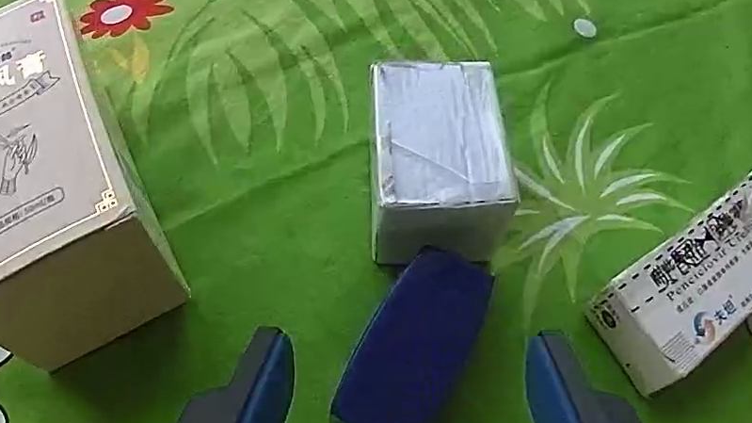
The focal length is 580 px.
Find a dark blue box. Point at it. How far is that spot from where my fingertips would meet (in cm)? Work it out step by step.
Where the fingertips would meet: pixel (405, 340), depth ≈ 13.1 cm
Dark blue box: pixel (411, 363), depth ≈ 12.7 cm
Ahead = object depth - fingertip depth = 12.7 - 13.1 = -0.4 cm
Right of the fingertips ≈ 0.1 cm
Down from the fingertips ≈ 0.4 cm
Distance = √(ahead² + right² + down²) = √((-0.4)² + 0.1² + 0.4²) = 0.6 cm
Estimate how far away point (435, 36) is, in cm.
21.3
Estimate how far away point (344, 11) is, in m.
0.217
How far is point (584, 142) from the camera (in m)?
0.195
